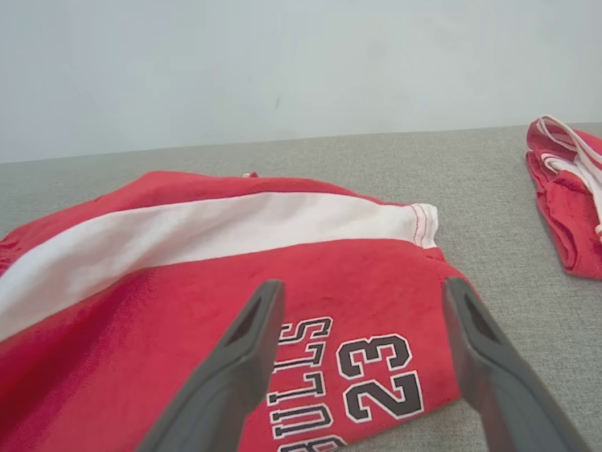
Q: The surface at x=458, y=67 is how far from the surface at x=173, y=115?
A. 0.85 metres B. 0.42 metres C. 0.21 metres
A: B. 0.42 metres
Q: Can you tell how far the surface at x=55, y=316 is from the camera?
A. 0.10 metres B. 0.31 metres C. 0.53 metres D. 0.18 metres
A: D. 0.18 metres
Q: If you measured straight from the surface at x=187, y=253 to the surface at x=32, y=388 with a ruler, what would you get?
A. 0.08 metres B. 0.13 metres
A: A. 0.08 metres
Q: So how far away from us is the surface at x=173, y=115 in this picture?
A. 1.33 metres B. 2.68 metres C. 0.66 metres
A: C. 0.66 metres
